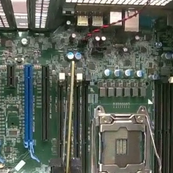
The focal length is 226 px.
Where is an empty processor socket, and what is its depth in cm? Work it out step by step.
Position in the image: (121, 142)
Edges: (91, 144), (150, 144)
Apparent span = 150 - 91 = 59 px
Actual span ~ 7.7 cm
Depth = focal length * actual span / apparent span = 226 * 7.7 / 59 = 29.5 cm
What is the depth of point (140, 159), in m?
0.285
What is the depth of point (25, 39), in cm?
27.3
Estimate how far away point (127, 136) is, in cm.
28.3
